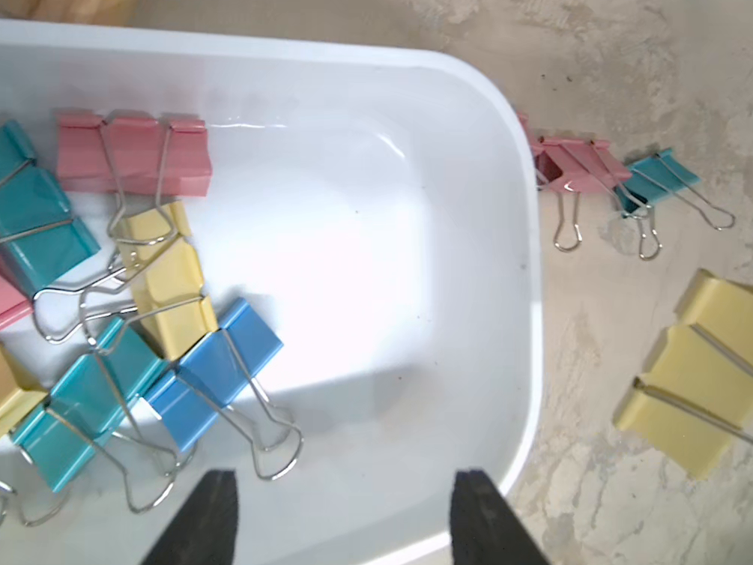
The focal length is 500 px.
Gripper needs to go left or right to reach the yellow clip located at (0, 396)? Left
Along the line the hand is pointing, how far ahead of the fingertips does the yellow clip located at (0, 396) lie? Roughly 5.6 centimetres
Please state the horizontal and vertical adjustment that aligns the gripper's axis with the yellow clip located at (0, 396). Left 11.1 centimetres; down 3.4 centimetres
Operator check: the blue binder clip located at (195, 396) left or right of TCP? Left
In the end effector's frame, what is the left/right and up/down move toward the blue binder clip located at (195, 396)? Left 5.7 centimetres; down 5.5 centimetres
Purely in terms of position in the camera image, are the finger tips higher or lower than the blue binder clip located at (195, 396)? Lower
